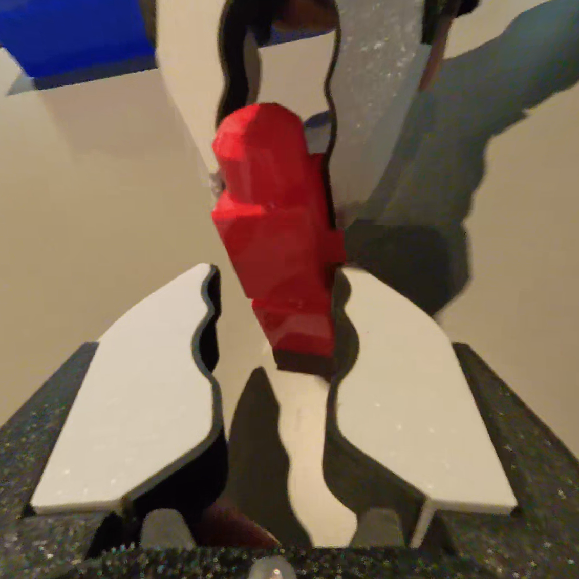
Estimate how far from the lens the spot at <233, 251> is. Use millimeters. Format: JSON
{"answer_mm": 131}

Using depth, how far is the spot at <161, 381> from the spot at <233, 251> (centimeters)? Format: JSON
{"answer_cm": 5.8}

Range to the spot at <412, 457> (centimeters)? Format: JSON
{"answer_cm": 6.9}

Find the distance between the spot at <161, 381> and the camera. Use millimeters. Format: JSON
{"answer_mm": 82}

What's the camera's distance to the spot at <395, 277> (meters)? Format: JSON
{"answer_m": 0.198}

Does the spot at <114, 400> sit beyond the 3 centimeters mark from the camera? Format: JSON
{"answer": true}

